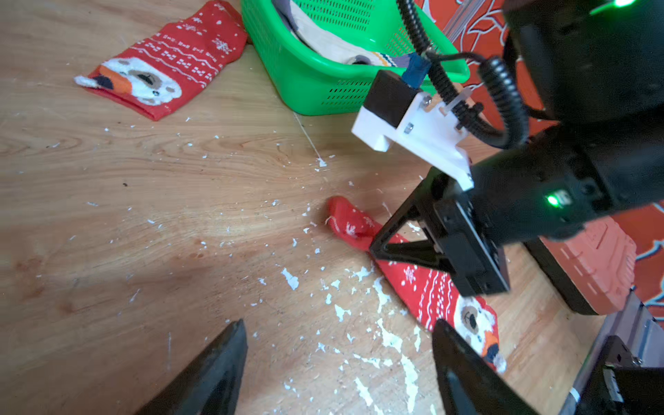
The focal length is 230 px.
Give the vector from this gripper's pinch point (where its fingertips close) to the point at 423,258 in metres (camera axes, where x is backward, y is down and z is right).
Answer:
(-0.091, -0.008, 0.071)

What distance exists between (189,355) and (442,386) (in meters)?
0.159

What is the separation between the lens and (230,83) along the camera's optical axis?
0.292 m

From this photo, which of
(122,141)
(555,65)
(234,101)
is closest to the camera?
(555,65)

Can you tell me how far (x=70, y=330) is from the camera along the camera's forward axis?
14.0 cm

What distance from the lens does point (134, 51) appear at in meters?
0.244

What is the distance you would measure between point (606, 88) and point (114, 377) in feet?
0.929

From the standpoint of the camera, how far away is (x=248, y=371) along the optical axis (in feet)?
0.543

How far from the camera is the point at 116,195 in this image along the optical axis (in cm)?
18.3

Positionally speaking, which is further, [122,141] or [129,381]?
[122,141]

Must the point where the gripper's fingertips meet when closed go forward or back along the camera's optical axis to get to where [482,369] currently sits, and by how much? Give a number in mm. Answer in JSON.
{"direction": "back", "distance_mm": 27}

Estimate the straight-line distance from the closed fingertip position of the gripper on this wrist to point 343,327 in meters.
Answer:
0.125

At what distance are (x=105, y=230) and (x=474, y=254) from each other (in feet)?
0.837

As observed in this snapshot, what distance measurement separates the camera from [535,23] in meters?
0.097

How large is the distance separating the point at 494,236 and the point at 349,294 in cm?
13.2

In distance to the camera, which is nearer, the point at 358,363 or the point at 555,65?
the point at 555,65

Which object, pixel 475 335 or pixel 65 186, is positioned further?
pixel 475 335

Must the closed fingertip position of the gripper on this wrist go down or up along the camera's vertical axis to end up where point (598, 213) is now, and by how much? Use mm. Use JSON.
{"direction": "up", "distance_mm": 44}

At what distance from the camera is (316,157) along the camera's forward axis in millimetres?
292

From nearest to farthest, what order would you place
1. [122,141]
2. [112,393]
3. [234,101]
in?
[112,393] < [122,141] < [234,101]

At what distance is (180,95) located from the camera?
245 millimetres

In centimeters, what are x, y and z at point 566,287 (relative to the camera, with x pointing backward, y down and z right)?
(-35.5, 12.4, 35.3)

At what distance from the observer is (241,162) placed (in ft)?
0.803

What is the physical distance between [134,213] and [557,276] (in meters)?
0.543

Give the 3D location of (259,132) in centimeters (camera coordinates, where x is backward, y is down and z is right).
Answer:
(-27.3, -7.5, -8.9)

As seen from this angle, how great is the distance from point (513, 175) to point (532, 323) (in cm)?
28.6

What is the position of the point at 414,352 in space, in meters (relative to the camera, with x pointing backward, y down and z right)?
(-0.224, 0.137, 0.076)
